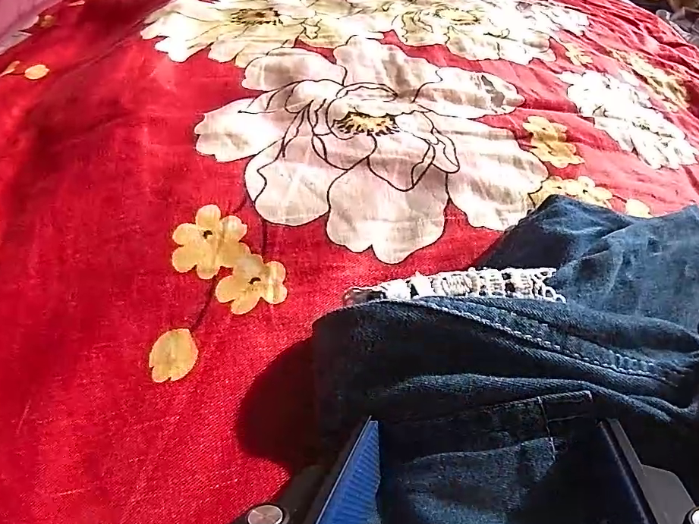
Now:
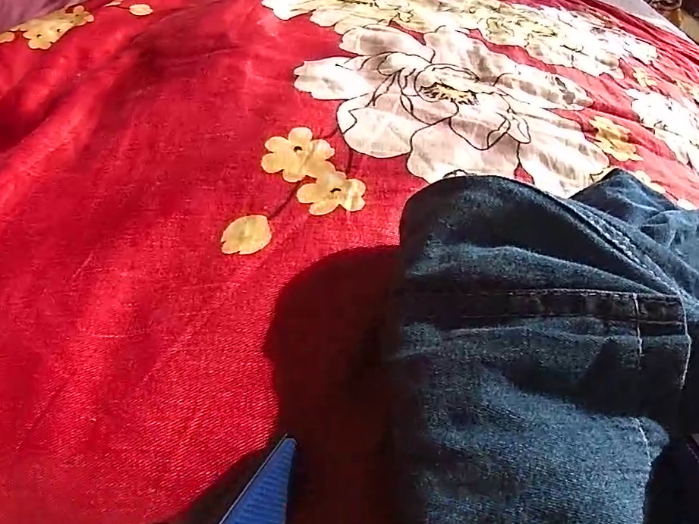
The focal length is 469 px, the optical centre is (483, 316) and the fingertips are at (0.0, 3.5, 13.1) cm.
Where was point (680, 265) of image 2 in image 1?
[616, 325]
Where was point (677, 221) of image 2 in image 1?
[622, 243]
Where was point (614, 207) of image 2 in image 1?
[552, 243]
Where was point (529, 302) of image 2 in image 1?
[438, 430]
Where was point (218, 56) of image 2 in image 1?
[112, 128]
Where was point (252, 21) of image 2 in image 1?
[145, 74]
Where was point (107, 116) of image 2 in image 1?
[12, 220]
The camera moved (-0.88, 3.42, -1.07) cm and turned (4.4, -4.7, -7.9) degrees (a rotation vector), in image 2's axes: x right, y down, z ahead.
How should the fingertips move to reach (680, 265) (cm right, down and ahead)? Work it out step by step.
In image 1: (616, 325)
Lens distortion: small
Without the rotation = (616, 325) rotated by (-4.4, 4.7, 7.9) degrees = (654, 383)
Parallax in y = 383 - 265 = 118 px
Pixels from centre = 383 - 316 = 67 px
Depth = (focal length * move down - pixels from centre * move ahead) / parallax = (469 * 3.42 - 67 * (-1.07)) / 118 = (1603.98 - (-71.69)) / 118 = 1675.67 / 118 = 14.2 cm
Right of the camera ~ 6.4 cm
Down from the camera ~ -1.7 cm
From the fingertips = (right, down, depth) - fingertips = (6.4, -1.7, 14.2) - (0.0, 3.5, 13.1) = (6.4, -5.2, 1.1) cm
Between the fingers? no
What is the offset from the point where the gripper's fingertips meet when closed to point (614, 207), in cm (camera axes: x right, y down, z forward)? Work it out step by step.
In image 1: (552, 243)
Lens distortion: small
Without the rotation = (552, 243) rotated by (-4.4, 4.7, 7.9) degrees = (598, 291)
Parallax in y = 291 - 207 = 84 px
Pixels from centre = 291 - 316 = -25 px
Depth = (focal length * move down - pixels from centre * move ahead) / parallax = (469 * 3.42 - (-25) * (-1.07)) / 84 = (1603.98 - 26.75) / 84 = 1577.23 / 84 = 18.8 cm
Right of the camera ~ 5.5 cm
Down from the camera ~ -4.5 cm
From the fingertips = (right, down, depth) - fingertips = (5.5, -4.5, 18.8) - (0.0, 3.5, 13.1) = (5.5, -8.0, 5.7) cm
Between the fingers? no
